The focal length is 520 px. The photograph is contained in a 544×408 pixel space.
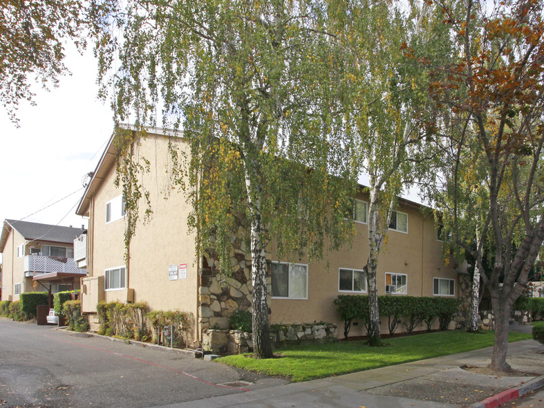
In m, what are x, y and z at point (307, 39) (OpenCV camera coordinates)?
(0.75, -3.41, 10.58)

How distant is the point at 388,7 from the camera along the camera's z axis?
1317cm

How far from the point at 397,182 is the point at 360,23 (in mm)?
4548

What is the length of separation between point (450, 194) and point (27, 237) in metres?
33.3

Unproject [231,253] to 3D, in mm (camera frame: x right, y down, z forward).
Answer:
(-994, 1213, 12762)

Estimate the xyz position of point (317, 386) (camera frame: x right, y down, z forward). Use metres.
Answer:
(0.85, 3.40, 9.61)

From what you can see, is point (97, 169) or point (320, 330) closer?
point (320, 330)

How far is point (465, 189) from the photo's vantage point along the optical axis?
667 inches

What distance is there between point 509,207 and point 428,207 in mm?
3290

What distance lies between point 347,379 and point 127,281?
10.5 metres

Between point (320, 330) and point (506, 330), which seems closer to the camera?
point (506, 330)

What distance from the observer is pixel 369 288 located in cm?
1567

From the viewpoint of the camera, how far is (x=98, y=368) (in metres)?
11.8

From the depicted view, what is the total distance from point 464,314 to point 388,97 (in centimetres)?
1628

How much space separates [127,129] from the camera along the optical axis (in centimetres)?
1003

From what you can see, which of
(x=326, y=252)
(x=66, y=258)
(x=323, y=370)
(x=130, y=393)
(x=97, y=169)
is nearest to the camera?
(x=130, y=393)

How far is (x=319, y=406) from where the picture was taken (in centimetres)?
814

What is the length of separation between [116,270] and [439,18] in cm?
1449

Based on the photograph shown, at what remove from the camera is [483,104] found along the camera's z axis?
34.4 feet

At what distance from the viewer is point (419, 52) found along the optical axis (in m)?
13.4

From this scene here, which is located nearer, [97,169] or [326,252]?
[326,252]

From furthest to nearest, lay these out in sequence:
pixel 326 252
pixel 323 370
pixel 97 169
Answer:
pixel 97 169 → pixel 326 252 → pixel 323 370

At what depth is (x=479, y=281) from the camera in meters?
22.8
